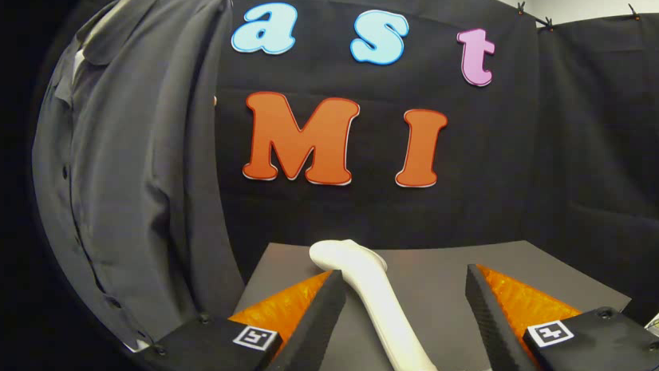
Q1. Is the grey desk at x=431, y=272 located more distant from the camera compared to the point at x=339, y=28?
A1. No

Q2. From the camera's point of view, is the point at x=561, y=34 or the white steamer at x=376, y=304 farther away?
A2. The point at x=561, y=34

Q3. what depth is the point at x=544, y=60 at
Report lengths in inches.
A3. ~32.2 inches

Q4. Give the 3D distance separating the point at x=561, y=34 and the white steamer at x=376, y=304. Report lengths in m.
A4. ~1.550 metres

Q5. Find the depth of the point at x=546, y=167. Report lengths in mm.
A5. ~875 millimetres

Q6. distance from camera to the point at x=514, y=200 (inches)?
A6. ~37.8 inches

